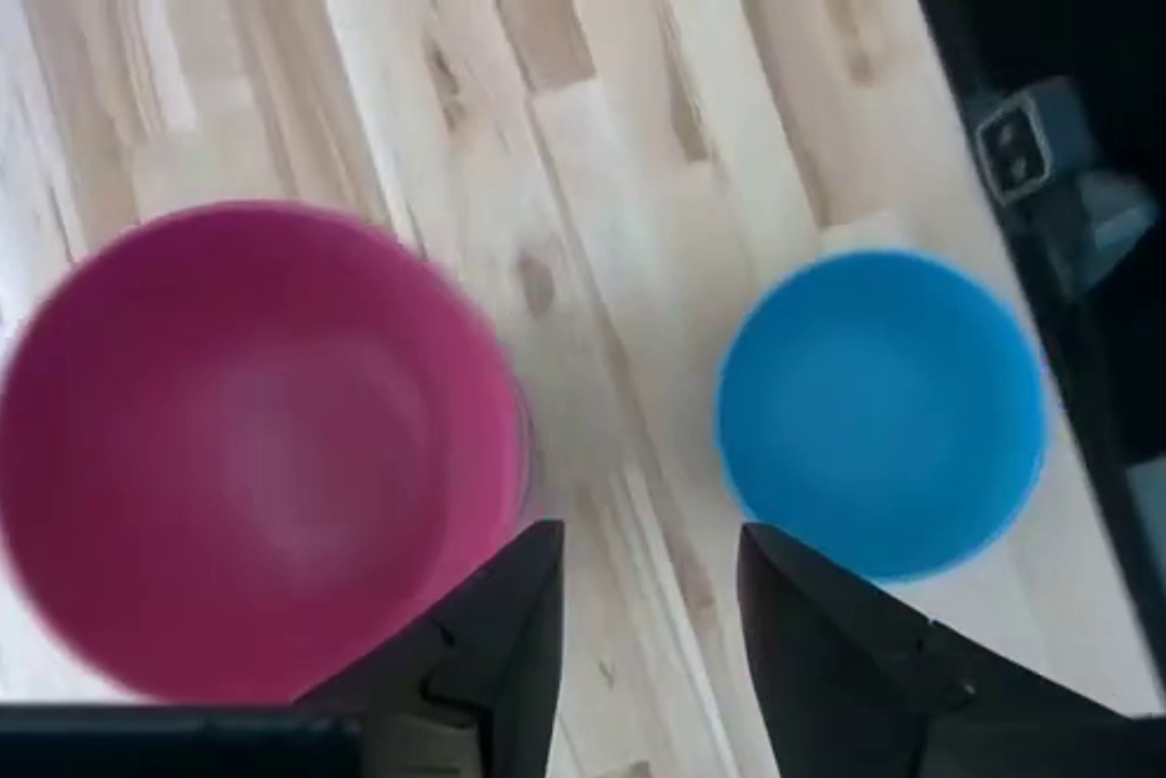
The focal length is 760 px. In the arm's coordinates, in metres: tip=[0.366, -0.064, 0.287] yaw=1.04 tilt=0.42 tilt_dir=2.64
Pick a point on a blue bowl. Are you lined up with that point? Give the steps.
Blue bowl: pixel (879, 399)
Spot straight below the gripper: (624, 504)
Gap right in the image ≈ 0.135 m
Gap up in the image ≈ 0.055 m
Image right, in the arm's axes = (cos(yaw), sin(yaw)) = (cos(1.04), sin(1.04)) = (0.506, 0.862)
Image up, in the arm's axes = (-sin(yaw), cos(yaw)) = (-0.862, 0.506)
Move = gap right × image right + gap up × image up = 0.135 × (0.506, 0.862) + 0.055 × (-0.862, 0.506) = (0.021, 0.144) m
Target = tip + move = (0.366, -0.064) + (0.021, 0.144) = (0.387, 0.080) m
Distance to move = √(0.021² + 0.144²) = 0.146 m
Lined up (within 0.02 m)? 0.146 ≥ 0.02, so no
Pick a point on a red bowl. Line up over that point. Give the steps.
Red bowl: pixel (211, 526)
Spot straight below the gripper: (624, 504)
Gap right in the image ≈ -0.149 m
Gap up in the image ≈ -0.003 m
Image right, in the arm's axes = (cos(yaw), sin(yaw)) = (cos(1.04), sin(1.04)) = (0.506, 0.862)
Image up, in the arm's axes = (-sin(yaw), cos(yaw)) = (-0.862, 0.506)
Move = gap right × image right + gap up × image up = -0.149 × (0.506, 0.862) + (-0.003) × (-0.862, 0.506) = (-0.073, -0.130) m
Target = tip + move = (0.366, -0.064) + (-0.073, -0.130) = (0.293, -0.194) m
Distance to move = √((-0.073)² + (-0.130)²) = 0.149 m
Lined up to begin with (within 0.02 m)? 0.149 ≥ 0.02, so no
